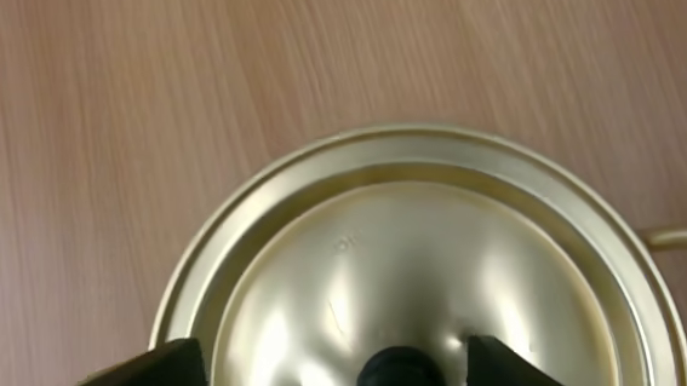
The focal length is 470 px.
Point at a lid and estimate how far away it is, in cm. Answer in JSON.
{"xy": [333, 289], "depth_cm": 16.3}
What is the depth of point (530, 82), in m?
0.229
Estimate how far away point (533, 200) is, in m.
0.155
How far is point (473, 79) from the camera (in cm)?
23.2
